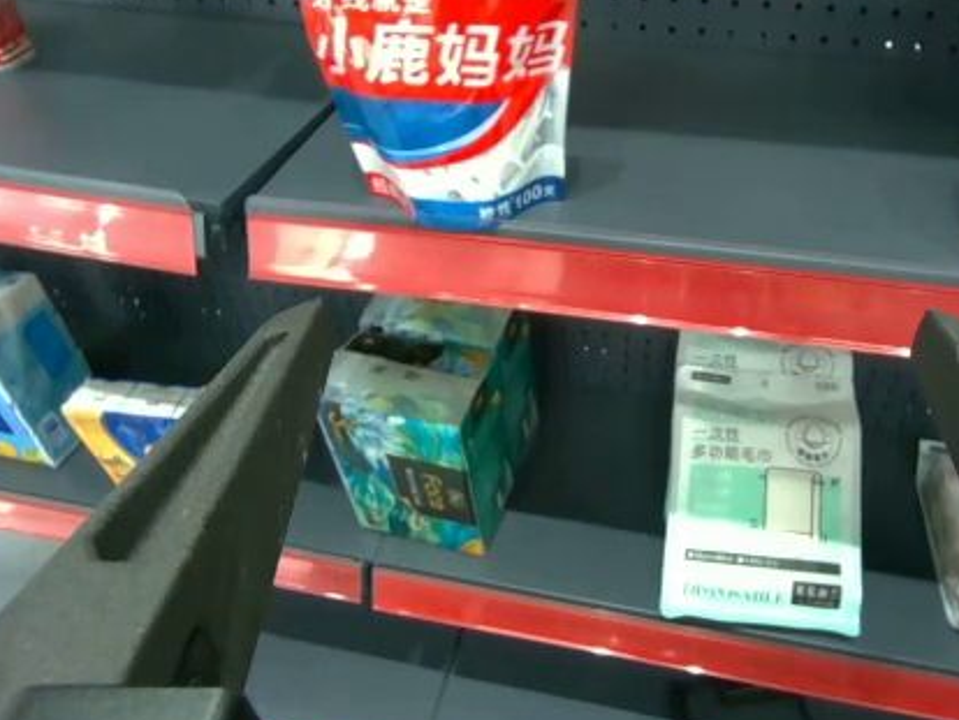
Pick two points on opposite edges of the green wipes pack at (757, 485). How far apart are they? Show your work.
Actual size ≈ 16.1 cm
Edges: (671, 479), (858, 492)
Apparent size = √((858 − 671)² + (492 − 479)²) = 187 px
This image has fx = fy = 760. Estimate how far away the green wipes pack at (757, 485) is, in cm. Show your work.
Distance from the camera = focal length × actual size / apparent size = 760 × 16.1 / 187 = 65.4 cm
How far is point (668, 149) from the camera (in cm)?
48.5
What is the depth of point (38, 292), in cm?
68.0
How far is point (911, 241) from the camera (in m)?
0.410
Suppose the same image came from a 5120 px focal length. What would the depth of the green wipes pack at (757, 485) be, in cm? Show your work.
Distance from the camera = focal length × actual size / apparent size = 5120 × 16.1 / 187 = 440.8 cm
